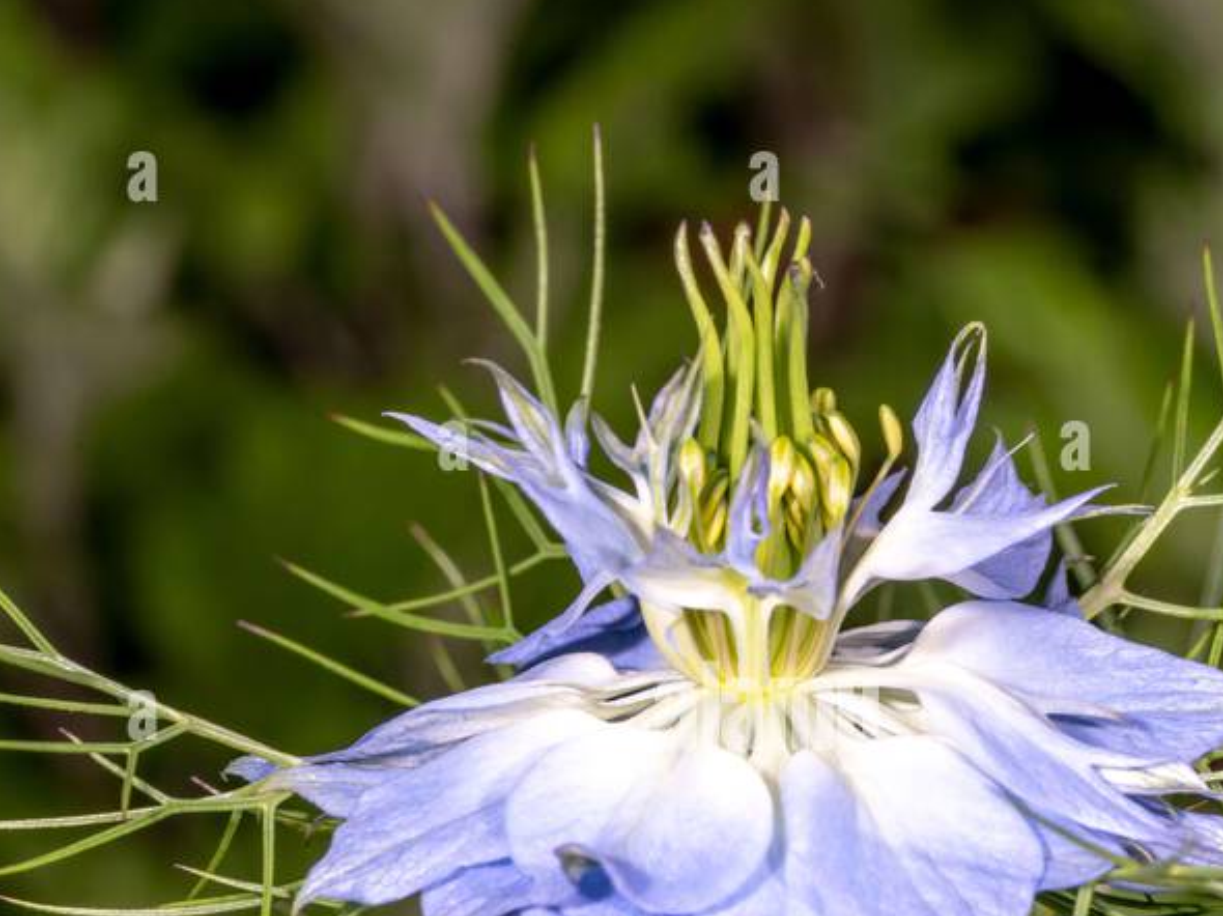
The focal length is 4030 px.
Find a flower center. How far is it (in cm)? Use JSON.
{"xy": [759, 407], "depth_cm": 17.5}
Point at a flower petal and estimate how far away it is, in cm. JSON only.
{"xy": [1097, 678], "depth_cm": 16.5}
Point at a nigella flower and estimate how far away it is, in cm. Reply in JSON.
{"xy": [778, 709], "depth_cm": 17.0}
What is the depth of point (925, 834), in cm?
15.9
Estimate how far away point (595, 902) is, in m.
0.157
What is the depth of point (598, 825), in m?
0.159
